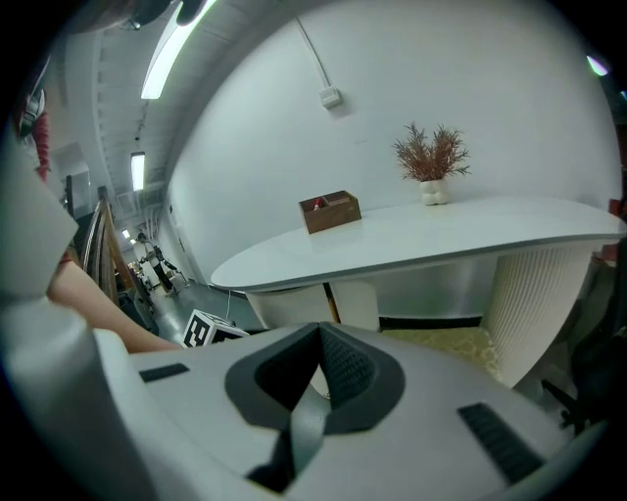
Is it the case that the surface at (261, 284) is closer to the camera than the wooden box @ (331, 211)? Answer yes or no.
yes
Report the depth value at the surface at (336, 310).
approximately 0.34 metres
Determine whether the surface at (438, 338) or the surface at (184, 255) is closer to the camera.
the surface at (438, 338)
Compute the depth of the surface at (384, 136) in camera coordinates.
approximately 0.51 metres
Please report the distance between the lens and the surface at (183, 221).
approximately 2.11 metres
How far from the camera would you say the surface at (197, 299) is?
approximately 2.11 metres
